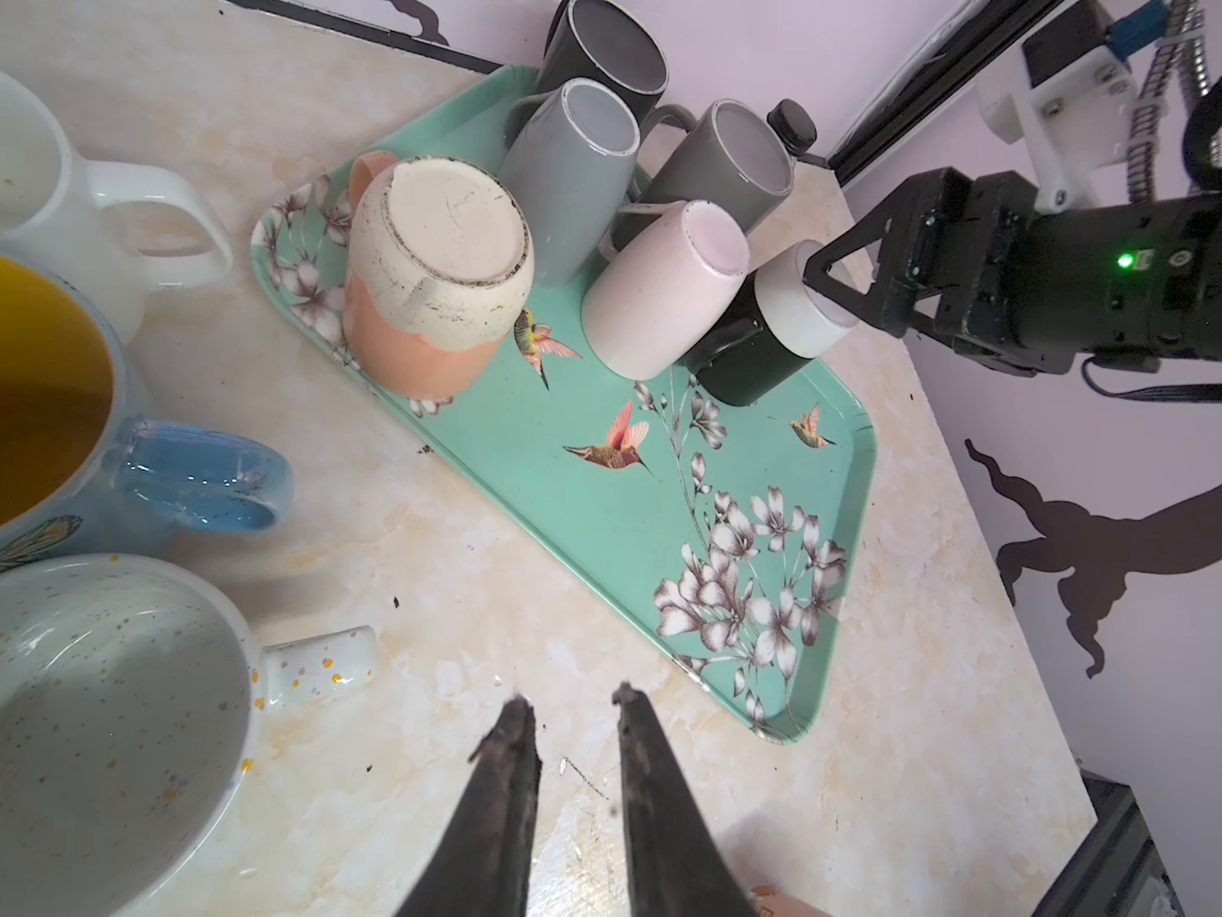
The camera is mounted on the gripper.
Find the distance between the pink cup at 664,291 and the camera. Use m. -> 0.311 meters
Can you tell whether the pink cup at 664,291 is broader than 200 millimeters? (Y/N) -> N
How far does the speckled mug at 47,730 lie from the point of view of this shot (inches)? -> 7.7 inches
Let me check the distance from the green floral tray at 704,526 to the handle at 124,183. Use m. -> 0.353 meters
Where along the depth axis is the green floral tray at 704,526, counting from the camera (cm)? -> 36.9 centimeters
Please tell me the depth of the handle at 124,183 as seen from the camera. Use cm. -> 19.6 centimeters
